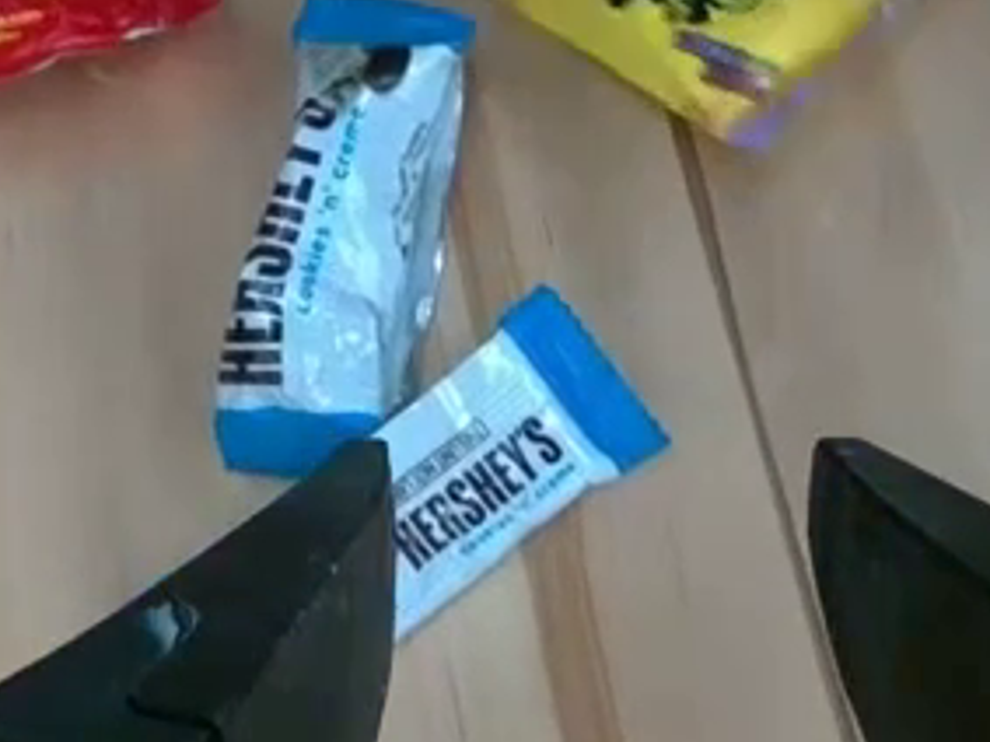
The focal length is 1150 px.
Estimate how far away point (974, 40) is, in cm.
21.3
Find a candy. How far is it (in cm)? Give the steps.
Pixel: (334, 302)
Edges: (261, 221), (438, 262)
Size in pixels = √((438 − 261)² + (262 − 221)²) = 182 px
Actual size ≈ 3.1 cm
Distance = focal length × actual size ÷ size in pixels = 1150 × 3.1 ÷ 182 = 19.6 cm
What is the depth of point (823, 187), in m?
0.207
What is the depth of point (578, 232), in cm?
20.7
